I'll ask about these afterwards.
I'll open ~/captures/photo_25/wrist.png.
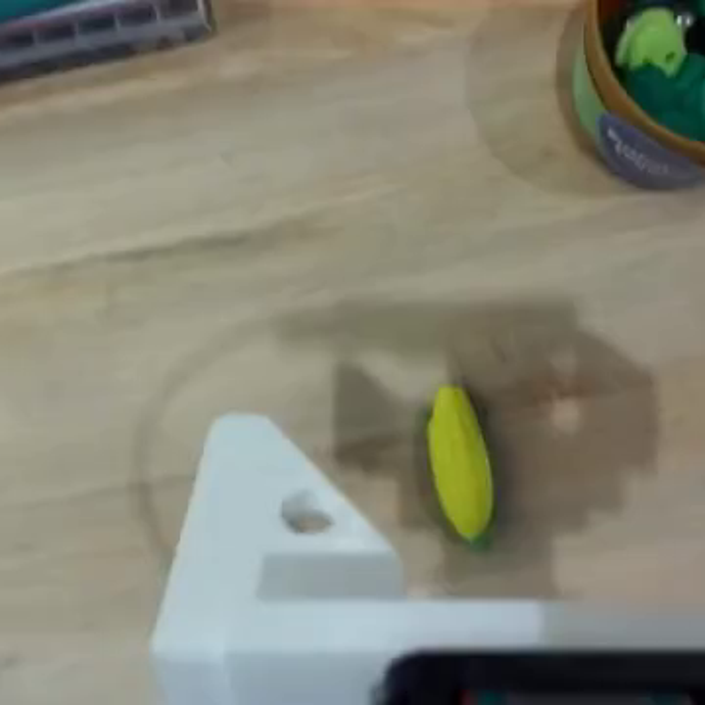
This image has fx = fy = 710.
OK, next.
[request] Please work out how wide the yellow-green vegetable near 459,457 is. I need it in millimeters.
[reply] roughly 33mm
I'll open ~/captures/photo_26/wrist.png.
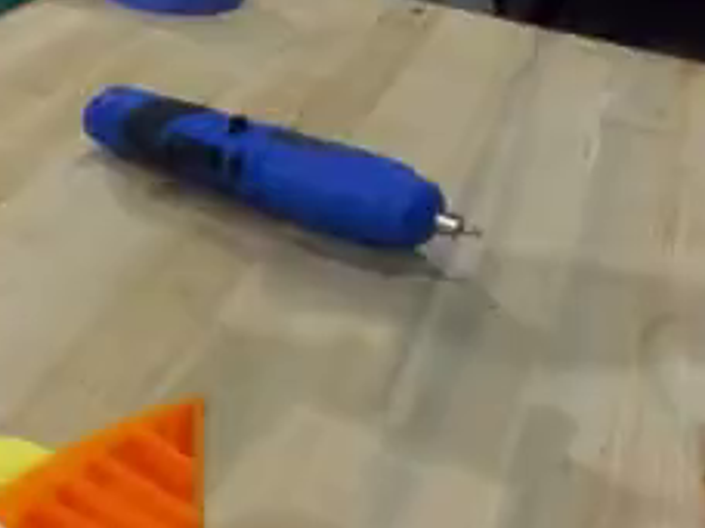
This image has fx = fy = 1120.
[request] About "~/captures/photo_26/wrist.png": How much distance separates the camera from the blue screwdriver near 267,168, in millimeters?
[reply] roughly 580mm
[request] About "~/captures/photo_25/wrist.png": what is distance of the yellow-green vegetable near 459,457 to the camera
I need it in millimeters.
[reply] roughly 400mm
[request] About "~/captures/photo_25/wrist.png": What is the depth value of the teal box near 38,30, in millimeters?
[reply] roughly 428mm
